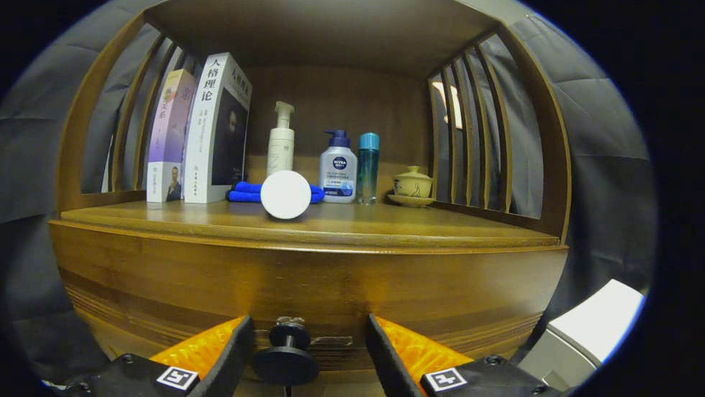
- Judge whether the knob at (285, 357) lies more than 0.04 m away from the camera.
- Yep.
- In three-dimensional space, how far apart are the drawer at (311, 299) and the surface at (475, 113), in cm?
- 43.3 cm.
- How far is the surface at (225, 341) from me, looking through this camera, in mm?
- 89 mm.
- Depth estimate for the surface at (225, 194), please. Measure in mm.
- 322 mm.
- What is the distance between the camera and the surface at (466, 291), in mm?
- 149 mm.
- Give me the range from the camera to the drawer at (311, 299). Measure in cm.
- 13.0 cm.
